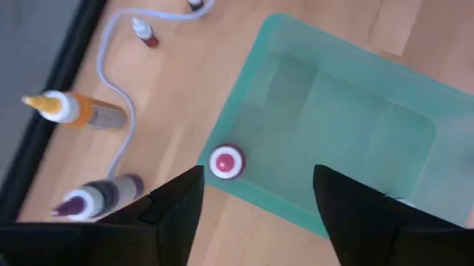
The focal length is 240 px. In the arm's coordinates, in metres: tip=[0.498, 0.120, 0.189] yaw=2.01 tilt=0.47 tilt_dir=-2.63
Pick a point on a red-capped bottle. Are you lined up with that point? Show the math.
Red-capped bottle: pixel (226, 162)
Where the gripper would land: (254, 169)
Gap right in the picture: about -0.025 m
Gap up in the picture: about 0.008 m
Picture right, in the arm's axes = (cos(yaw), sin(yaw)) = (cos(2.01), sin(2.01)) = (-0.425, 0.905)
Picture up, in the arm's axes = (-sin(yaw), cos(yaw)) = (-0.905, -0.425)
Move = gap right * picture right + gap up * picture up = -0.025 * (-0.425, 0.905) + 0.008 * (-0.905, -0.425) = (0.003, -0.026) m
New position = tip + move = (0.498, 0.120) + (0.003, -0.026) = (0.501, 0.094) m
Length of the move = sqrt(0.003^2 + (-0.026)^2) = 0.026 m
Lined up (within 0.02 m)? 0.026 >= 0.02, so no
